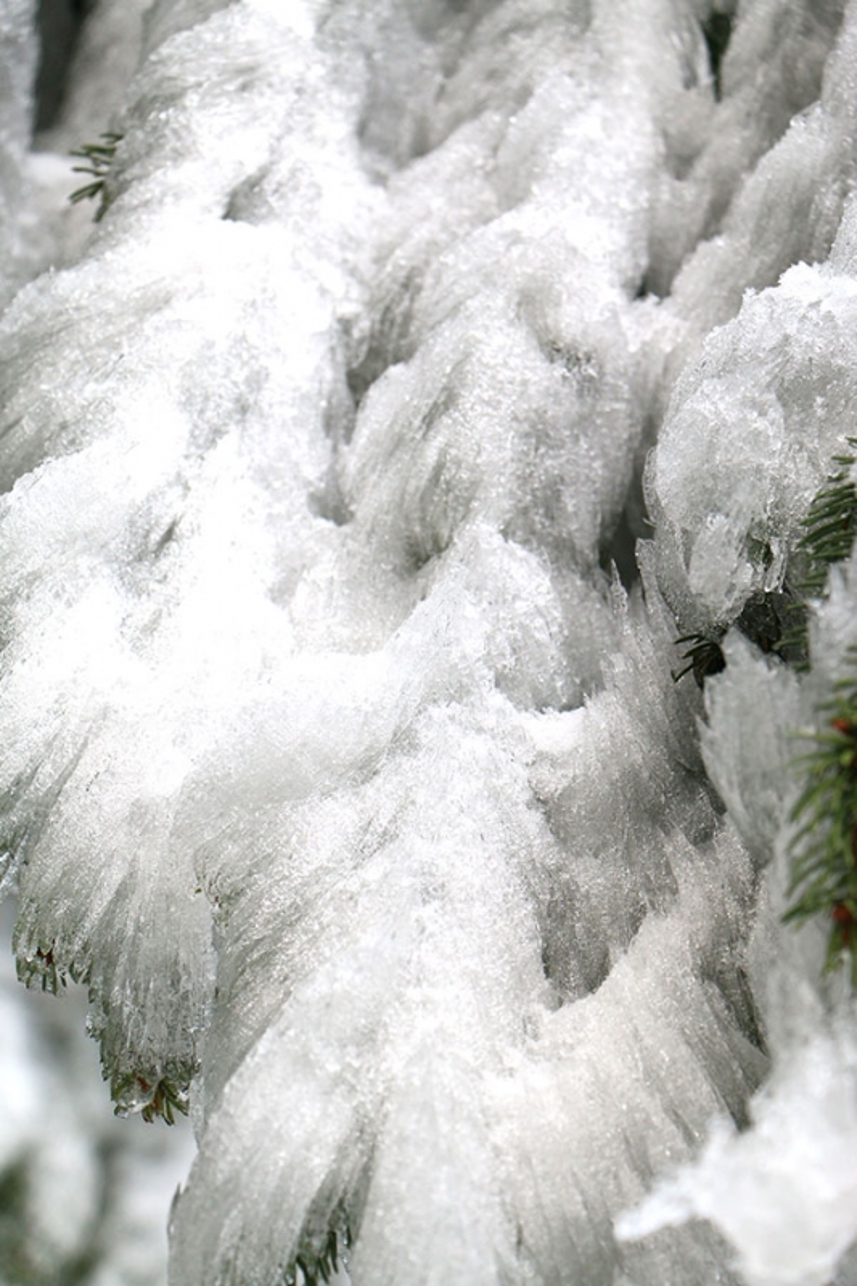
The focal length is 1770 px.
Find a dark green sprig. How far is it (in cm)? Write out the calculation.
Location: (97, 171)
Opposite edges: (95, 221), (108, 131)
Size in the image = sqrt((108 - 95)^2 + (221 - 131)^2) = 91 px
True size ≈ 3.2 cm
Depth = focal length * true size / size in the image = 1770 * 3.2 / 91 = 62.2 cm
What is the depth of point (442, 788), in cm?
46.4
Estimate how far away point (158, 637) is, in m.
0.499
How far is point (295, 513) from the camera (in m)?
0.535
